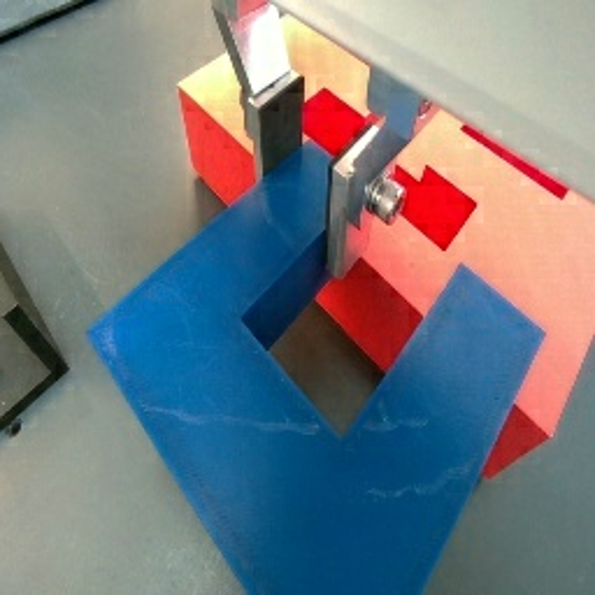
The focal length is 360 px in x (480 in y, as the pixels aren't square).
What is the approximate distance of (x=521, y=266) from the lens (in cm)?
16.6

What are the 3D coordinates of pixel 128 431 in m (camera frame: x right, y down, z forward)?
(-0.082, 0.051, 0.181)

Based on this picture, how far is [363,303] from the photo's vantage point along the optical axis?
0.179 m

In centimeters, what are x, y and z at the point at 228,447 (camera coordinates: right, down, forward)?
(-1.7, 3.2, 10.1)

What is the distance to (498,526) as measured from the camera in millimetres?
168

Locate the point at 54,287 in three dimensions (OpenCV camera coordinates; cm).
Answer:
(-14.2, -0.4, 21.6)

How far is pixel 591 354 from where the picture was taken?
209mm

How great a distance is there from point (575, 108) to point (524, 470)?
0.557 feet

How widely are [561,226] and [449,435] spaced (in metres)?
0.128

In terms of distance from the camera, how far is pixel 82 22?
0.341 metres

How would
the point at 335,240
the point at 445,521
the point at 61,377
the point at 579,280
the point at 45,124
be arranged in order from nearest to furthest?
1. the point at 445,521
2. the point at 335,240
3. the point at 579,280
4. the point at 61,377
5. the point at 45,124

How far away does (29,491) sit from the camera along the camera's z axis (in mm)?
168

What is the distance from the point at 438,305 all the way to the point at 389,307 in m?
0.044

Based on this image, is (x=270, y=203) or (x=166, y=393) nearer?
(x=166, y=393)

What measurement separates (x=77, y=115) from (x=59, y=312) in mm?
142

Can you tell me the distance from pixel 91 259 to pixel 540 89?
236 mm

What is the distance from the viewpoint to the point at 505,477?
0.178 m

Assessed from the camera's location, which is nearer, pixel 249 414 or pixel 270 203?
pixel 249 414

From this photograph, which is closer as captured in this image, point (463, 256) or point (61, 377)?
point (463, 256)

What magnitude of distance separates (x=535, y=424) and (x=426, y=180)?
10.7 cm

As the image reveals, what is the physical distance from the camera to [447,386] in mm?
109

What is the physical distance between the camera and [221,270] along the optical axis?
0.424ft

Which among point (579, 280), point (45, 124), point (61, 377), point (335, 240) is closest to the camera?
point (335, 240)
